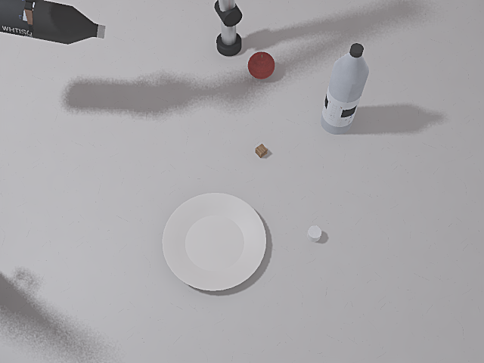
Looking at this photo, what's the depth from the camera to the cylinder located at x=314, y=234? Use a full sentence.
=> The cylinder located at x=314, y=234 appears at a camera distance of 1.35 m.
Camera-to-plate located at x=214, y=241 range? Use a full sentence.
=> The range from the camera to the plate located at x=214, y=241 is 1.37 m.
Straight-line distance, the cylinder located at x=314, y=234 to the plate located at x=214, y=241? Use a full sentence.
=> The cylinder located at x=314, y=234 and the plate located at x=214, y=241 sit about 0.25 m from each other.
